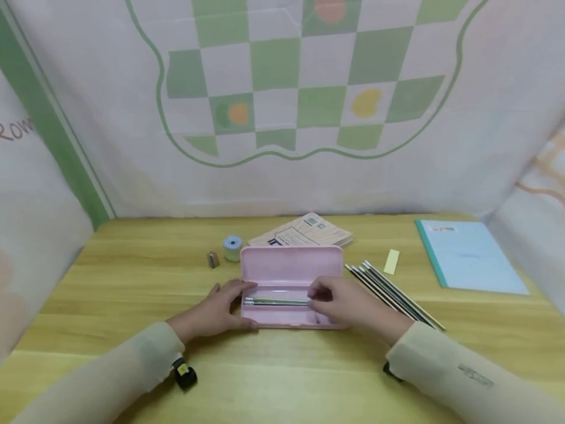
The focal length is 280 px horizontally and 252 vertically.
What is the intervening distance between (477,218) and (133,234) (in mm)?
870

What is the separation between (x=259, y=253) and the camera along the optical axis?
58.0cm

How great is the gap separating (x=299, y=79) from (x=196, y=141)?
24.1 cm

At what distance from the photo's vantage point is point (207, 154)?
602 millimetres

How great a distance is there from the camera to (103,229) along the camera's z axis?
72.2 cm

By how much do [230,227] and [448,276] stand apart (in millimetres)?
506

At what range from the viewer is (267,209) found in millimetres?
792

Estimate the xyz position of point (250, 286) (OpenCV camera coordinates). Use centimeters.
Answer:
(-6.6, 17.0, 57.2)

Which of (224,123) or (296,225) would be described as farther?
(296,225)

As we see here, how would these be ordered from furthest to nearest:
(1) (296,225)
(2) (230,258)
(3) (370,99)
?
(1) (296,225) > (2) (230,258) > (3) (370,99)

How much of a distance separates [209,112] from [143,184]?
10.43 inches

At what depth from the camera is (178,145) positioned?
58.8 cm

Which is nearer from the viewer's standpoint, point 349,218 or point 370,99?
point 370,99

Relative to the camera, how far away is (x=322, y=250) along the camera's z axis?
595mm

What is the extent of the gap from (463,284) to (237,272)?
45.4 centimetres

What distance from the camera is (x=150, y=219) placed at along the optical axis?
773mm

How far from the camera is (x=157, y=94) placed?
508 mm

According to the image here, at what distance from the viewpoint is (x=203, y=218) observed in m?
0.796

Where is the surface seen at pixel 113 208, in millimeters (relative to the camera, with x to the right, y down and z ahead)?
(-488, -11, 751)

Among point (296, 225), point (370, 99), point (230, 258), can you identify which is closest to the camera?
point (370, 99)

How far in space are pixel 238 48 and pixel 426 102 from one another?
36.1 cm

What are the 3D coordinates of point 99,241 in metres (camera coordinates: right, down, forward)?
(-0.485, 0.088, 0.684)

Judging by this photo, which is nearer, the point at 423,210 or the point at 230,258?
the point at 230,258
